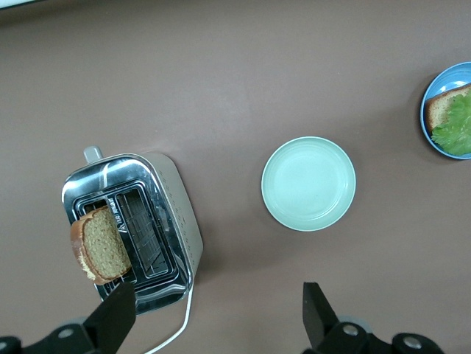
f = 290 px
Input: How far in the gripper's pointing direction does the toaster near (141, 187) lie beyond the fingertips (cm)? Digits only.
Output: 26.6
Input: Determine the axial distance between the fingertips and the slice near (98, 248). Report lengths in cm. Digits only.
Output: 23.8
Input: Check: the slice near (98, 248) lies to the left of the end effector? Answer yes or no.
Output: yes
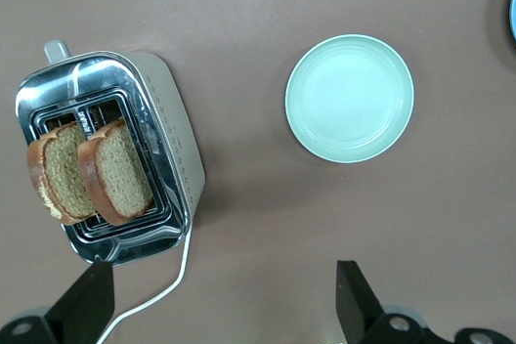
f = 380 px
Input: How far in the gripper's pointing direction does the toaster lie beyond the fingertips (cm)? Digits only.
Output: 25.7
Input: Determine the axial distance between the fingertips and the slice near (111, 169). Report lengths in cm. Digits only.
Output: 24.0
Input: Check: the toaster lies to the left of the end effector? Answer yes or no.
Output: yes
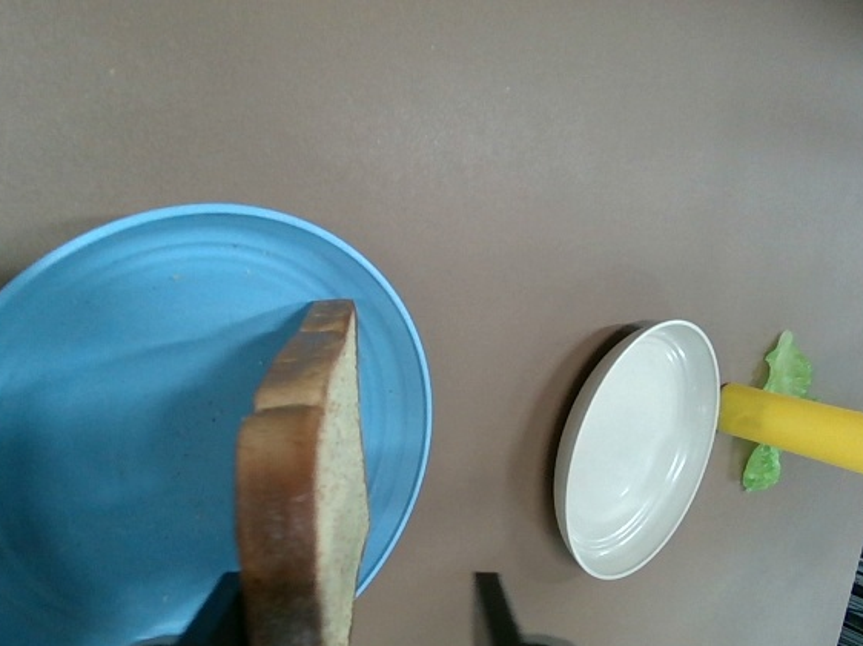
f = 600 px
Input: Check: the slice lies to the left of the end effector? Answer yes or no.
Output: yes
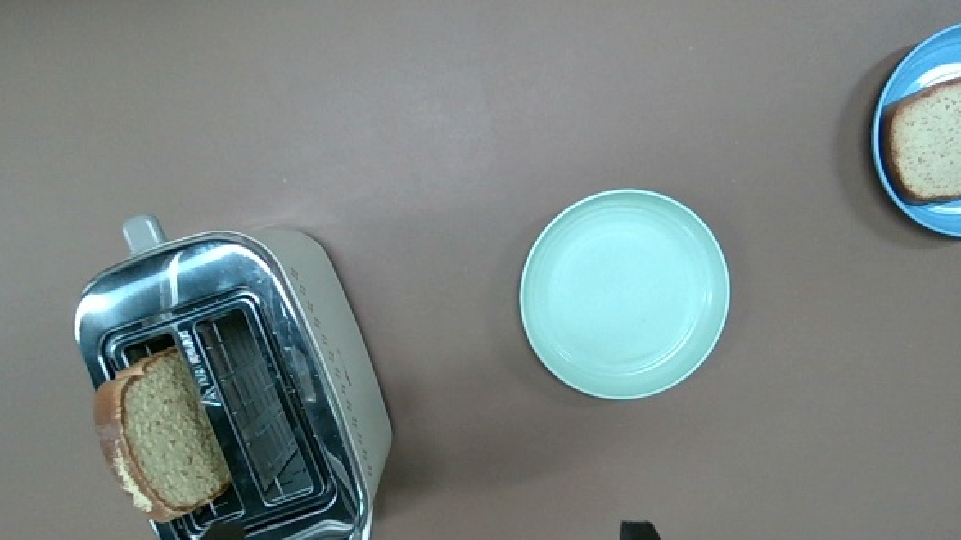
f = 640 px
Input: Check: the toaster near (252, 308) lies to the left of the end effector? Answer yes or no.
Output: yes
